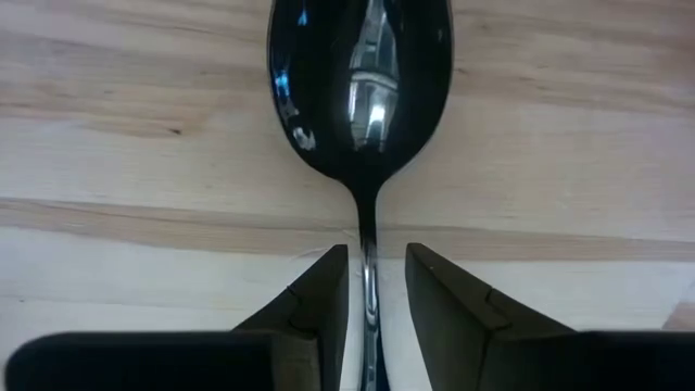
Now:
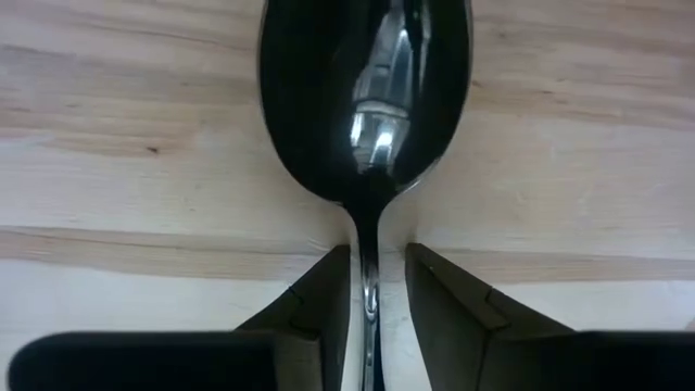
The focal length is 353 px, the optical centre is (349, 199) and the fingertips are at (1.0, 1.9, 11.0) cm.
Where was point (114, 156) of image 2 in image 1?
[142, 137]
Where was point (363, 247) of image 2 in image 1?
[362, 225]
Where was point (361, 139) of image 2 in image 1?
[356, 111]
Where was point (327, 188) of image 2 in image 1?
[328, 164]
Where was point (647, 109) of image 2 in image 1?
[625, 95]
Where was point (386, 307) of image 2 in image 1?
[384, 284]
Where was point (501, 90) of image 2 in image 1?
[485, 77]
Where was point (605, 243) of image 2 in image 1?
[590, 224]
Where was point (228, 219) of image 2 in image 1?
[241, 196]
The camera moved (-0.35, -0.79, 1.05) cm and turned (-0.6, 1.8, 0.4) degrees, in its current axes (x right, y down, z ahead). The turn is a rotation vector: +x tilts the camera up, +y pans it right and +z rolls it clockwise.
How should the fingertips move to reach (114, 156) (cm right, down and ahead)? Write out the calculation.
In image 1: (142, 137)
Lens distortion: small
Without the rotation = (142, 137) rotated by (0.6, -1.8, -0.4) degrees = (126, 133)
Shift in y = 133 - 156 = -23 px
Pixels from centre = 133 - 199 = -66 px
Depth = (focal length * move down - pixels from centre * move ahead) / shift = (353 * (-0.79) - (-66) * 1.05) / (-23) = (-278.87 - (-69.3)) / (-23) = -209.57 / (-23) = 9.1 cm
Right of the camera = (x - centre x) * depth / focal length = (114 - 349) * 9.1 / 353 = -6.1 cm
Down from the camera = (y - centre y) * depth / focal length = (156 - 199) * 9.1 / 353 = -1.1 cm
From the fingertips = (right, down, depth) - fingertips = (-6.1, -1.1, 9.1) - (1.0, 1.9, 11.0) = (-7.1, -3.0, -1.9) cm
Between the fingers? no
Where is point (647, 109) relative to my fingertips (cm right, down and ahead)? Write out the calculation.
In image 1: (625, 95)
Lens distortion: small
Without the rotation = (625, 95) rotated by (0.6, -1.8, -0.4) degrees = (608, 92)
Shift in x = 608 - 647 = -39 px
Pixels from centre = 608 - 349 = 259 px
Depth = (focal length * move right - pixels from centre * move ahead) / shift = (353 * (-0.35) - 259 * 1.05) / (-39) = (-123.55 - 271.95) / (-39) = -395.5 / (-39) = 10.1 cm
Right of the camera = (x - centre x) * depth / focal length = (647 - 349) * 10.1 / 353 = 8.5 cm
Down from the camera = (y - centre y) * depth / focal length = (109 - 199) * 10.1 / 353 = -2.6 cm
From the fingertips = (right, down, depth) - fingertips = (8.5, -2.6, 10.1) - (1.0, 1.9, 11.0) = (7.5, -4.5, -0.9) cm
Between the fingers? no
